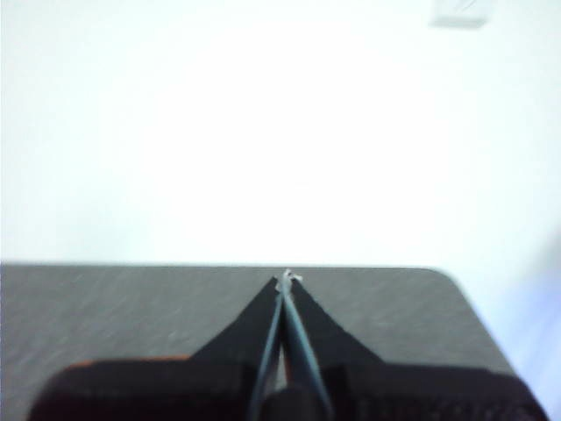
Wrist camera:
[request] How far from the camera would you say the white wall at (264, 132) is, in mm? Just the number.
[reply] 692
[request] Tell me the distance between point (157, 200) and the white wall at (264, 132). In mm, please. Just the number.
[reply] 235
[request] is point (157, 200) closer than 300 mm to the camera
[reply] No
[request] Depth reading at point (271, 179), in mm? Just the number.
[reply] 726
